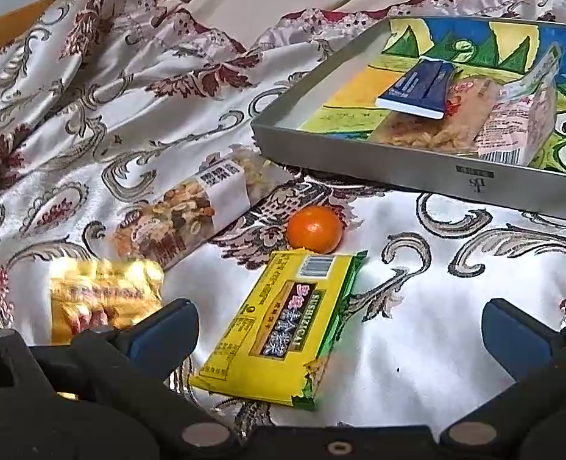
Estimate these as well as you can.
Of the spot at (436, 201) and the spot at (91, 366), the camera is closer to the spot at (91, 366).
The segment joining the spot at (237, 122) and the spot at (495, 154) has a length of 0.29 m.
As far as I can tell, the spot at (399, 61) is 0.45 m from the camera.
From where the picture was taken, the spot at (137, 122) is about 0.45 m away.
